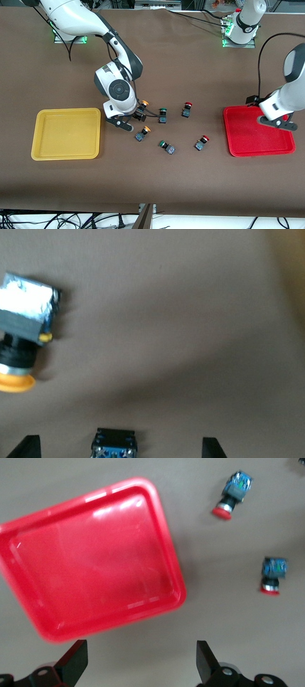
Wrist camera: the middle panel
Operator: Is the yellow-capped button at 19,337 less than 24 cm out from the lens?
Robot: Yes.
Operator: Tell me how far it is between the surface at 119,295 and the yellow-capped button at 19,337. Round it. Tell me briefly.
Robot: Just about 8 cm.
Operator: What's the camera depth reading for the surface at 119,295? Round it. Tell me briefly.
Robot: It's roughly 21 cm from the lens.
